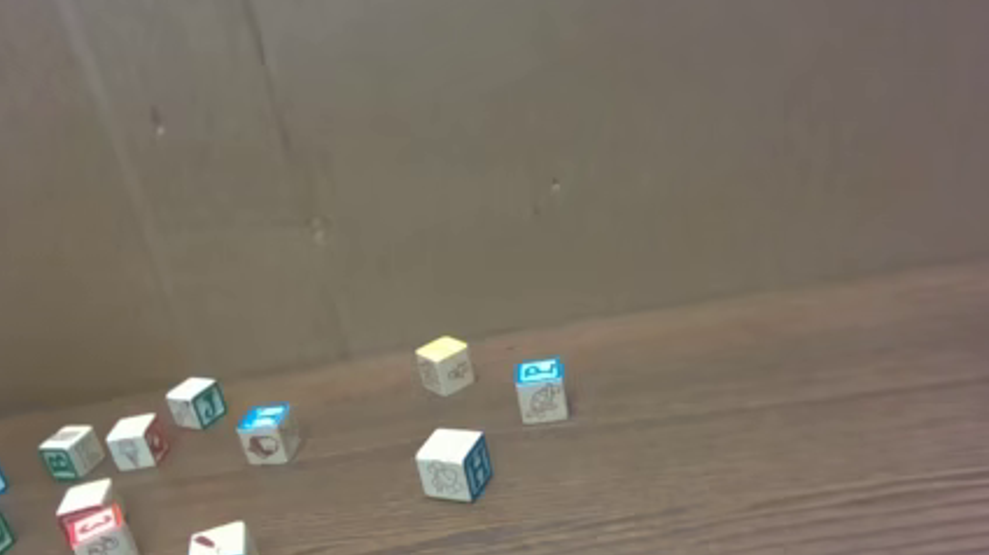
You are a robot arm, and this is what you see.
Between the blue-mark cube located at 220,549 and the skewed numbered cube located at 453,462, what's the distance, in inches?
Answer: 5.2 inches
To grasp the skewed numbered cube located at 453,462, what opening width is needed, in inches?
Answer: 1.7 inches
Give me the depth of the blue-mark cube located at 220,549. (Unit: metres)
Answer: 0.396 metres
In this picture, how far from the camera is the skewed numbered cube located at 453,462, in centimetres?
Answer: 42.2 centimetres
